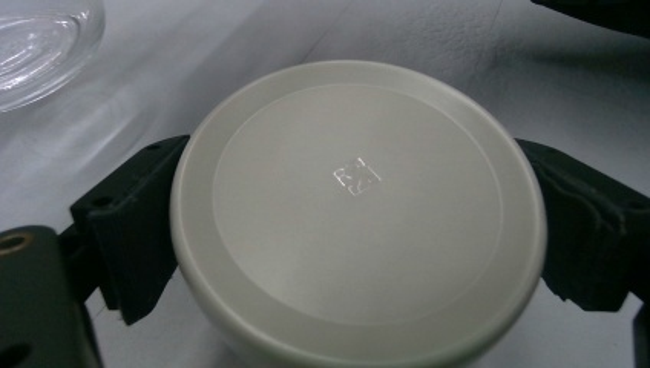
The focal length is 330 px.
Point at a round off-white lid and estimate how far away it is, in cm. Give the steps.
Pixel: (359, 226)
Edge pixels: (172, 213), (543, 213)
Span in the image = 543 - 172 = 371 px
Physical span ~ 8.0 cm
Depth = focal length * physical span / span in the image = 330 * 8.0 / 371 = 7.1 cm
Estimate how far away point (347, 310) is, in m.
0.06
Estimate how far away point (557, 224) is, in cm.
7.4
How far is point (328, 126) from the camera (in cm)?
8.5
